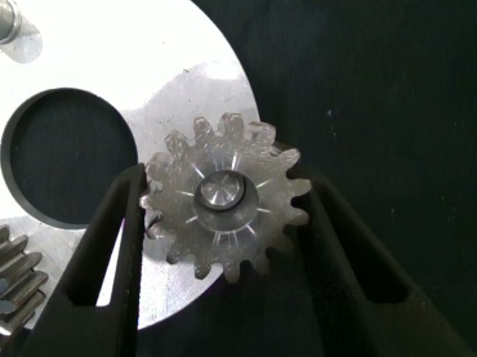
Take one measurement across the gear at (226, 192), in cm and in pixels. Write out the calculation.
Actual size ~ 3.7 cm
Opposite edges: (217, 263), (236, 114)
Size in the image = sqrt((236 - 217)**2 + (263 - 114)**2) = 150 px
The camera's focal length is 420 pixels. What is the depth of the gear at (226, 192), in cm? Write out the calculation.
Depth = focal length * actual size / size in the image = 420 * 3.7 / 150 = 10.4 cm
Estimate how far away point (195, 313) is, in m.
0.163
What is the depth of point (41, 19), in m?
0.141
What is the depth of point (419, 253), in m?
0.151
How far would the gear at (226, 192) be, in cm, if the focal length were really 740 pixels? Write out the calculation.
Depth = focal length * actual size / size in the image = 740 * 3.7 / 150 = 18.3 cm
